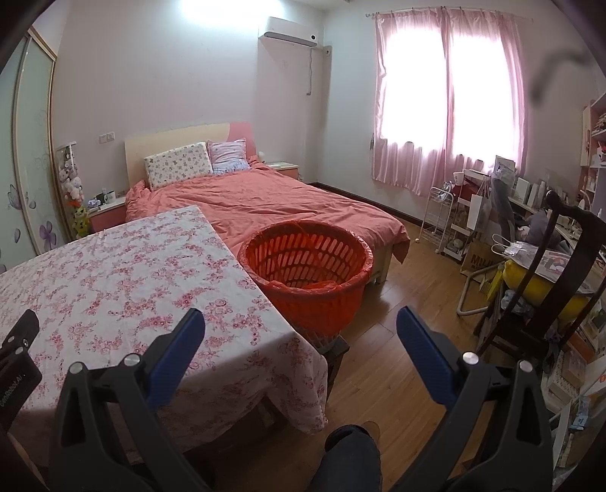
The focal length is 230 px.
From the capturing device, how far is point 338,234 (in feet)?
1.913

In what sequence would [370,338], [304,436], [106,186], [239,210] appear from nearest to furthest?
[304,436] < [370,338] < [239,210] < [106,186]

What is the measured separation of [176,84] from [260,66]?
42.73 inches

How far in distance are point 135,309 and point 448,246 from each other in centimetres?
231.9

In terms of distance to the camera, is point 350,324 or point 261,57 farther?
point 261,57

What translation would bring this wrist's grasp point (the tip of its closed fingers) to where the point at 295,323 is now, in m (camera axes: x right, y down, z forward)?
(-0.012, 0.099, 0.271)

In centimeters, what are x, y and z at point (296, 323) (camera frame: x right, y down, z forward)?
(-0.8, 13.4, 39.9)

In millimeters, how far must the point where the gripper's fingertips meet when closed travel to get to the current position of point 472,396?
99

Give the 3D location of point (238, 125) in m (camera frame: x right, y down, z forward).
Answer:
(-0.741, -1.424, 2.392)

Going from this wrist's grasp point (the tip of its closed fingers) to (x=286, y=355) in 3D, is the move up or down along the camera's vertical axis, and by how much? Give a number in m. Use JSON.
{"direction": "down", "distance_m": 0.110}

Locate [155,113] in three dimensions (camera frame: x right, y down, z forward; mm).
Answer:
(-1526, -1399, 1771)

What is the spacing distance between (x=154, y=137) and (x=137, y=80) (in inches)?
28.75

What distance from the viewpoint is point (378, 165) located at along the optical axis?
8.561 ft

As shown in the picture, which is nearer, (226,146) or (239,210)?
(239,210)

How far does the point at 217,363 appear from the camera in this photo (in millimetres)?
238

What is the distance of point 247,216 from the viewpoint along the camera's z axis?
1.307 meters

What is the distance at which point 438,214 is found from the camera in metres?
2.173

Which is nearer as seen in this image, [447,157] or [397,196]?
[447,157]

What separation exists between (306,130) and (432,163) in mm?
1849

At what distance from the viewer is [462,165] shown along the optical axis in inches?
70.76

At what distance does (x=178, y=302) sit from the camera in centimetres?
31.9

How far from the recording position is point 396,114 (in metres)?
2.200

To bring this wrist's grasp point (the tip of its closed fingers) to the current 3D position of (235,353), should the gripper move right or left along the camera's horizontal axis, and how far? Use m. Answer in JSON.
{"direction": "left", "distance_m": 0.081}

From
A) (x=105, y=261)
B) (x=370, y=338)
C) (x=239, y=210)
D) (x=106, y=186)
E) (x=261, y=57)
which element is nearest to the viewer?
(x=105, y=261)

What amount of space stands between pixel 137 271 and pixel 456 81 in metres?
2.755

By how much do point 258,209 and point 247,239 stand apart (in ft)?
3.027

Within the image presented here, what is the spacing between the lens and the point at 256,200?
1582 mm
